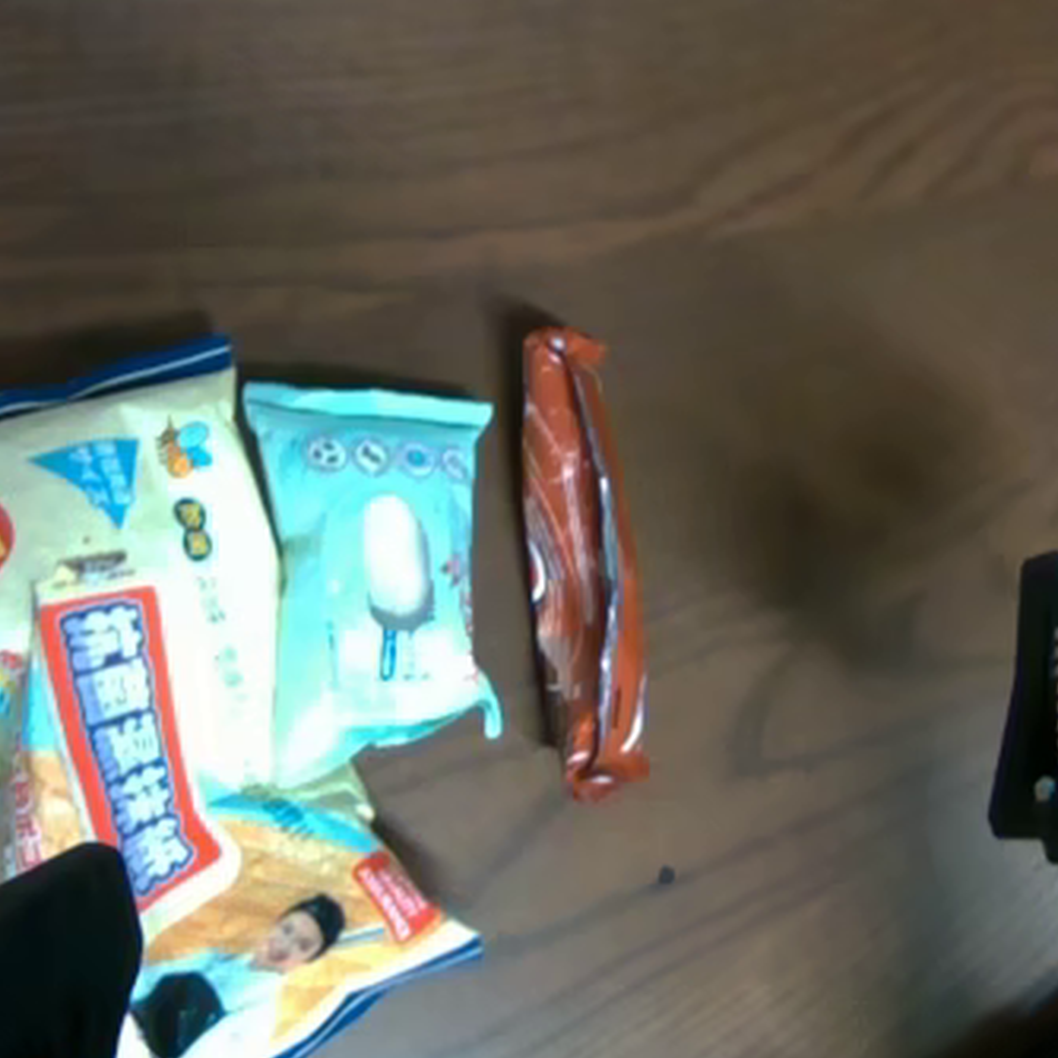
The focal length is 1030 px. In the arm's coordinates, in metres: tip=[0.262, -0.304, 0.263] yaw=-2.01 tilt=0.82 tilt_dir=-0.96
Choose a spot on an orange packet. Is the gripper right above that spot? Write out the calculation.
Orange packet: at (578, 546)
Where the gripper would land: (239, 817)
Gap right in the picture ~ 0.106 m
Gap up in the picture ~ 0.094 m
Picture right, in the arm's axes = (cos(yaw), sin(yaw)) = (cos(-2.01), sin(-2.01)) = (-0.425, -0.905)
Picture up, in the arm's axes = (-sin(yaw), cos(yaw)) = (0.905, -0.425)
Move = gap right * picture right + gap up * picture up = 0.106 * (-0.425, -0.905) + 0.094 * (0.905, -0.425) = (0.040, -0.136) m
Target = tip + move = (0.262, -0.304) + (0.040, -0.136) = (0.302, -0.440) m
Length of the move = sqrt(0.040**2 + (-0.136)**2) = 0.142 m
Lined up (within 0.02 m)? 0.142 >= 0.02, so no
